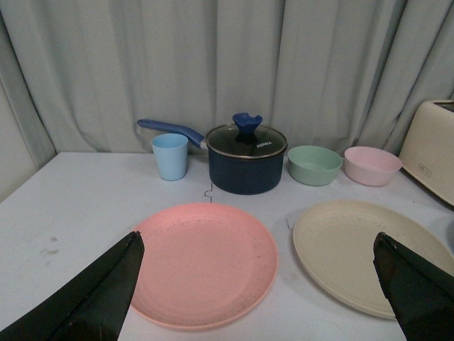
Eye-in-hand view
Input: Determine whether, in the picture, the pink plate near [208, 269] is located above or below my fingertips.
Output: below
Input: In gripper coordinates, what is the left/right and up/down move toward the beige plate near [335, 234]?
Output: right: 7 inches, down: 10 inches
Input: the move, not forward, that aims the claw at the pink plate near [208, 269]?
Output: left: 1 inch and down: 10 inches
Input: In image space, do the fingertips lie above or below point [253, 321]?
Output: above
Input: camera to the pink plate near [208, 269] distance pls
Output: 16 inches
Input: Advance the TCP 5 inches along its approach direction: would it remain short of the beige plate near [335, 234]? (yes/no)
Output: yes
